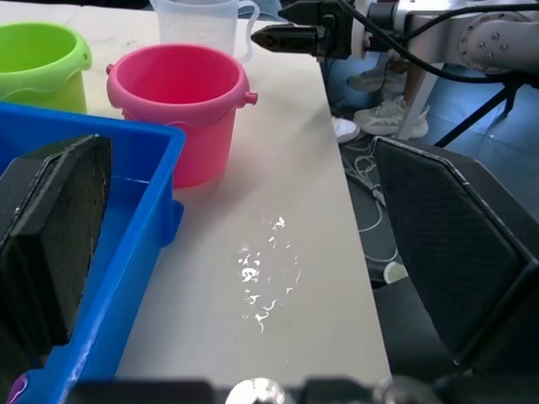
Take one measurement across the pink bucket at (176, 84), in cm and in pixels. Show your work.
True size ≈ 12.0 cm
Edge pixels: (147, 47), (229, 152)
Size in pixels = √((229 − 147)² + (152 − 47)²) = 133 px
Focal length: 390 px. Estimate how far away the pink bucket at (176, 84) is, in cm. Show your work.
Depth = focal length × true size / size in pixels = 390 × 12.0 / 133 = 35.2 cm
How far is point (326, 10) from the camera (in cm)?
41.8
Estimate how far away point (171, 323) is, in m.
0.253
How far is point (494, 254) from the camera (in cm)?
6.0
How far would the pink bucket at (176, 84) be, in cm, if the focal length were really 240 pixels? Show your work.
Depth = focal length × true size / size in pixels = 240 × 12.0 / 133 = 21.7 cm
